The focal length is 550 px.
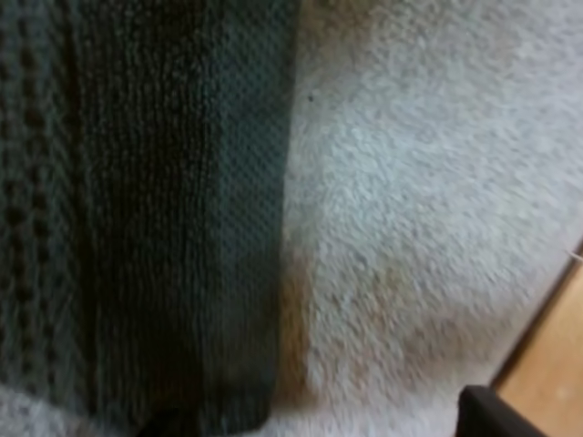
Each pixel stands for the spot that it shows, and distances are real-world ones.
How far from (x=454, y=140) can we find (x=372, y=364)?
0.064 metres

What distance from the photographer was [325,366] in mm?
152

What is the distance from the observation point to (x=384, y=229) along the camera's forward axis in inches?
5.53

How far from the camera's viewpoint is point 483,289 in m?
0.151

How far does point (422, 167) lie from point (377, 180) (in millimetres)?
11

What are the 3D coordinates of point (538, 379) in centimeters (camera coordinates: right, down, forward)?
(6.9, 4.4, 16.4)

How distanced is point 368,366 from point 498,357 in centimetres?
3.8

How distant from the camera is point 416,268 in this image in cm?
14.5

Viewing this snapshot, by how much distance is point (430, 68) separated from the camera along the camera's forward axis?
128 millimetres

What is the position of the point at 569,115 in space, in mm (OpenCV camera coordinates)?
(65, -28, 137)

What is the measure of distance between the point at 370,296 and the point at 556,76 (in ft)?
0.230

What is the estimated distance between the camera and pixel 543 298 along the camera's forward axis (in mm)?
154

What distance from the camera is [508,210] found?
14.4 centimetres

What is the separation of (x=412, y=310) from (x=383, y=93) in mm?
58

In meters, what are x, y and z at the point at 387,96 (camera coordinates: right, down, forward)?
(0.020, -0.031, 0.129)

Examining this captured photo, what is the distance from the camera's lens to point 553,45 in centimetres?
13.1

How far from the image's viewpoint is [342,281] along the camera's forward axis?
144mm

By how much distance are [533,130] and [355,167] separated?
1.77 inches
